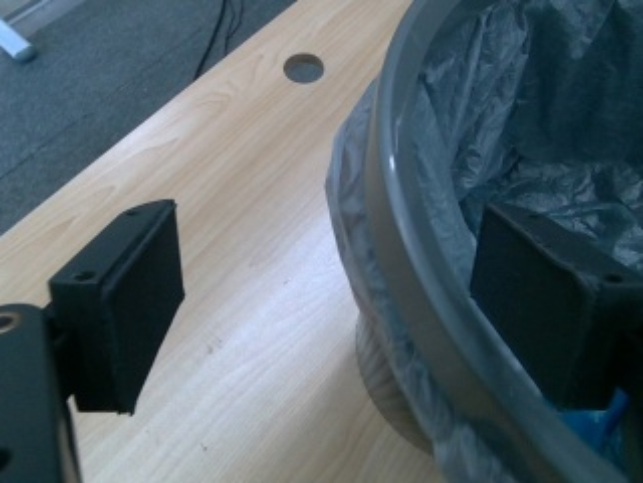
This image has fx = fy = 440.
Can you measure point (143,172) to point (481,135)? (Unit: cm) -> 35.5
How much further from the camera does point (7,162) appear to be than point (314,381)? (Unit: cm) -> 81.6
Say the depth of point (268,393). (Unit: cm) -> 37.1
